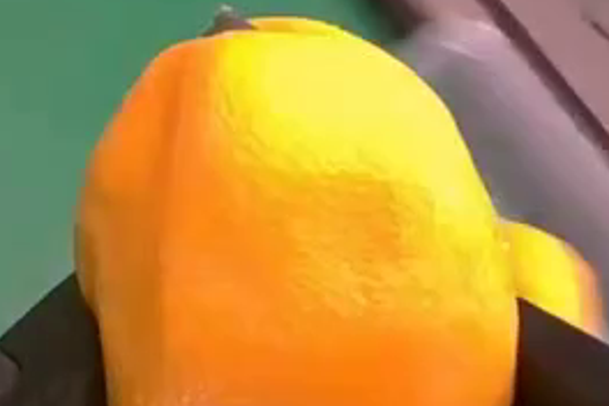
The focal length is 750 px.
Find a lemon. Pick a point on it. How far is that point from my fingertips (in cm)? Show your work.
Where the fingertips would meet: at (309, 291), depth ≈ 10.9 cm
Lemon: at (291, 287), depth ≈ 7.5 cm
Forward = object depth - fingertip depth = 7.5 - 10.9 = -3.4 cm
Right of the fingertips ≈ -0.5 cm
Down from the fingertips ≈ -0.6 cm
Total distance = √(forward² + right² + down²) = √((-3.4)² + (-0.5)² + (-0.6)²) = 3.5 cm
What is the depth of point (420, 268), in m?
0.07
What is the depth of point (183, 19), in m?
0.41
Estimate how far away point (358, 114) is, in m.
0.08
